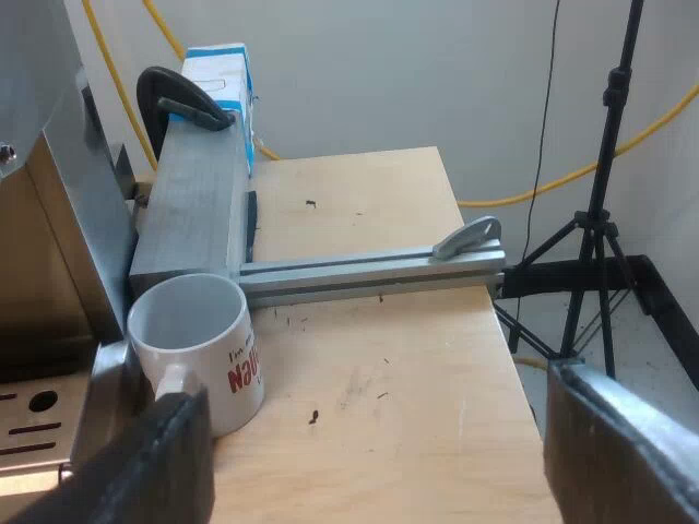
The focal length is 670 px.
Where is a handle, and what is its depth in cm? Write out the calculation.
Position in the image: (178, 379)
Edge pixels: (159, 382), (196, 378)
Size in pixels = sqrt((196 - 159)**2 + (382 - 378)**2) = 37 px
Physical size ~ 2.3 cm
Depth = focal length * physical size / size in pixels = 670 * 2.3 / 37 = 41.6 cm
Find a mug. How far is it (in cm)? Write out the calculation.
Position in the image: (188, 326)
Edge pixels: (173, 277), (225, 432)
Size in pixels = sqrt((225 - 173)**2 + (432 - 277)**2) = 163 px
Physical size ~ 12.0 cm
Depth = focal length * physical size / size in pixels = 670 * 12.0 / 163 = 49.3 cm
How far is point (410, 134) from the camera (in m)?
1.383
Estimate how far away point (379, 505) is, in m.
0.445
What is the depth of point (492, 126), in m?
1.386
